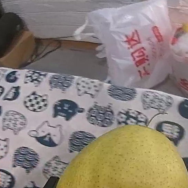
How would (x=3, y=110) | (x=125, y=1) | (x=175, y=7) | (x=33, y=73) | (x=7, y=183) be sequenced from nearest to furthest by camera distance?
(x=7, y=183)
(x=3, y=110)
(x=33, y=73)
(x=175, y=7)
(x=125, y=1)

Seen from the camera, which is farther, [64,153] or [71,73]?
[71,73]

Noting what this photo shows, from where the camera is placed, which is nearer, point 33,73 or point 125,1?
point 33,73

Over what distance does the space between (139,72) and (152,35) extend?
133 millimetres

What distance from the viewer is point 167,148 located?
0.093 metres

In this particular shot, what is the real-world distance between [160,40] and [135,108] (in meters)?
0.468

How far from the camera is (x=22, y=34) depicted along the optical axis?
39.56 inches

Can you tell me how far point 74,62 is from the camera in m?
0.943

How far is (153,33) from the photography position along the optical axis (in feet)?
2.168

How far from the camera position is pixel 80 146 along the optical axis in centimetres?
28.0

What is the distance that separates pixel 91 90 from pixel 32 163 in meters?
0.135

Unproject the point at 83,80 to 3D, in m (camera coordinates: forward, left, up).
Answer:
(0.326, 0.017, 0.022)

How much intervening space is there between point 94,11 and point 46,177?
0.580m

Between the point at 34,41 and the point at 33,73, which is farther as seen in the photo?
the point at 34,41

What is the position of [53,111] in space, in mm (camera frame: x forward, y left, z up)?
(315, 61, -26)

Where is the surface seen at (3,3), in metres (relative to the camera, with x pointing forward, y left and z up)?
(0.952, 0.471, 0.468)

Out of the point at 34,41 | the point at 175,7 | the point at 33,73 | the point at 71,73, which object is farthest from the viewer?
the point at 34,41

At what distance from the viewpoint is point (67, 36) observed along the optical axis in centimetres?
98.8

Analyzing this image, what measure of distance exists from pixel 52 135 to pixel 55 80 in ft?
0.302

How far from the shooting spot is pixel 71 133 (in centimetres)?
29.1

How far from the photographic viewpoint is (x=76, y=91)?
0.324 m

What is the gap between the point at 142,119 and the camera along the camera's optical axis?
0.276 metres

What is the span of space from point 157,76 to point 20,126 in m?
0.573
